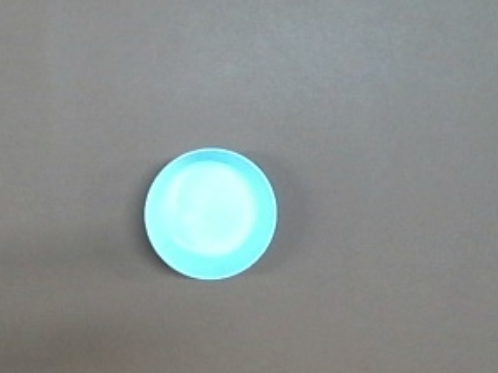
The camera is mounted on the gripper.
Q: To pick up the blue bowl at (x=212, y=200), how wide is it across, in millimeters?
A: ~122 mm
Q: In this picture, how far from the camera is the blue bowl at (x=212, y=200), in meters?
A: ~0.633 m
